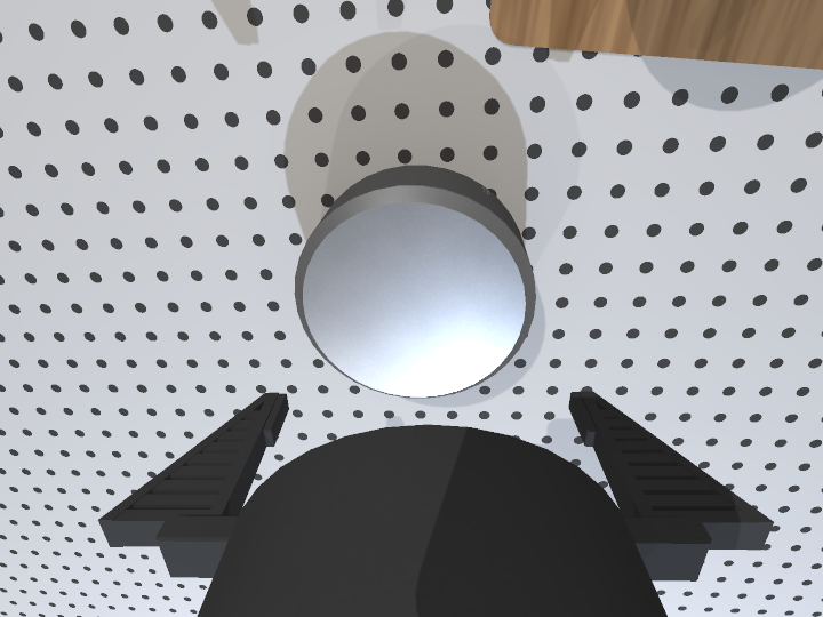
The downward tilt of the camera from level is 60 degrees.
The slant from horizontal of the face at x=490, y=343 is 0 degrees.
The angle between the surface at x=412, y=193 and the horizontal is 45 degrees.
